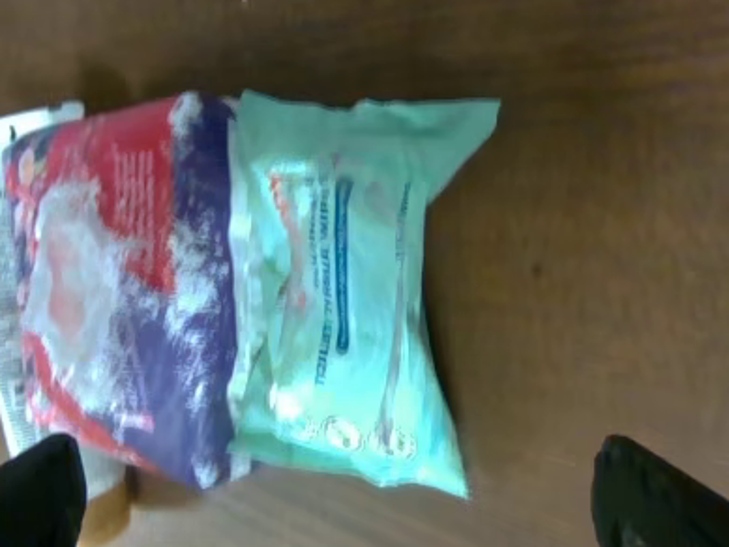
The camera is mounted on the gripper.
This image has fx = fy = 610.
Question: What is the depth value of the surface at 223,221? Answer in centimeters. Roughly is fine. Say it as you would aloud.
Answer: nineteen centimetres

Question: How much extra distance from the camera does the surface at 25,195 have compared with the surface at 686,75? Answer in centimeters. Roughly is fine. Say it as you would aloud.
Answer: eight centimetres

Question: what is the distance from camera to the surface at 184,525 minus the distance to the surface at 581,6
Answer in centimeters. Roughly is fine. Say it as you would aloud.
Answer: thirteen centimetres

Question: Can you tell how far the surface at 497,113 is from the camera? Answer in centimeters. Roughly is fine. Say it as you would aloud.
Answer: seventeen centimetres

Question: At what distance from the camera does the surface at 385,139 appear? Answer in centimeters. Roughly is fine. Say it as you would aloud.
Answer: seventeen centimetres

